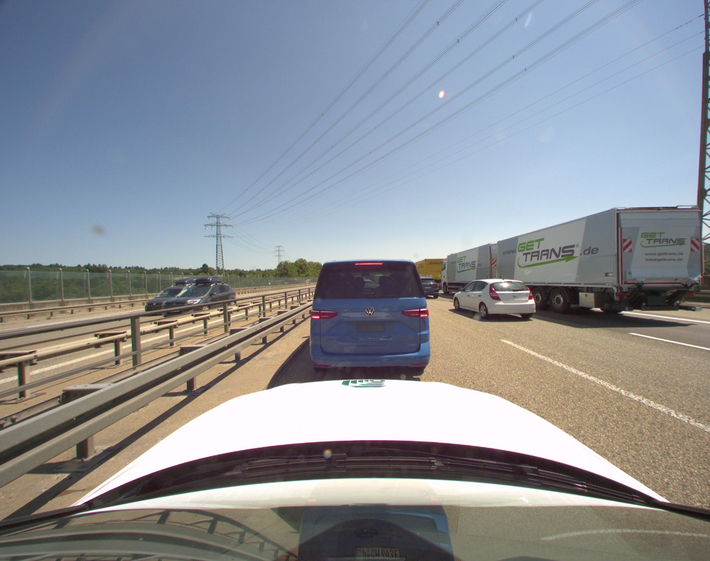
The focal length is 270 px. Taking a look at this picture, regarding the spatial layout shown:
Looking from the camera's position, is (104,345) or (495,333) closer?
(104,345)

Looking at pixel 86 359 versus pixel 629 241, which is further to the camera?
pixel 629 241

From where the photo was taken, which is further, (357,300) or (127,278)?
(127,278)

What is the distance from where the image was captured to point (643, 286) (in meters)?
8.27

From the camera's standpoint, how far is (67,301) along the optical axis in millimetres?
21180

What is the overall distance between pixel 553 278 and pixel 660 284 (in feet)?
10.2

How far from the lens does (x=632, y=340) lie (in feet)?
20.2

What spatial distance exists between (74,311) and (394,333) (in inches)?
1172

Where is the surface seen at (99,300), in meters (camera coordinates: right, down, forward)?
(-23.28, 1.90, 23.71)

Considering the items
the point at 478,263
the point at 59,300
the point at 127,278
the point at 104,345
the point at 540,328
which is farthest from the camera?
the point at 127,278

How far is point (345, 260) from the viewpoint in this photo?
4363 millimetres

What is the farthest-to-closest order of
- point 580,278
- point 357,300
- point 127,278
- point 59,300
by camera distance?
point 127,278 → point 59,300 → point 580,278 → point 357,300

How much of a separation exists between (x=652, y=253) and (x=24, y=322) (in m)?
32.1

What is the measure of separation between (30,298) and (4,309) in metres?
1.55

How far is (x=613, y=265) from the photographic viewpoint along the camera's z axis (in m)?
8.35

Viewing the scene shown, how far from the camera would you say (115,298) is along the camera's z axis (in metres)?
25.4

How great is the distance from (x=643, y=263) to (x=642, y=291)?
1874 millimetres

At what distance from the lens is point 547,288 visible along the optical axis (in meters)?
11.8

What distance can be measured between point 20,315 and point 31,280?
3.10 m

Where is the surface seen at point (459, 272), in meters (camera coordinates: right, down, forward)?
(8.19, -0.54, 21.85)

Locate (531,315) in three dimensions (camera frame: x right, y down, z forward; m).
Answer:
(6.22, 1.30, 9.62)

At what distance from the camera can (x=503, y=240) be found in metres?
15.0

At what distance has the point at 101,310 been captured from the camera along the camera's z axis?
23407mm
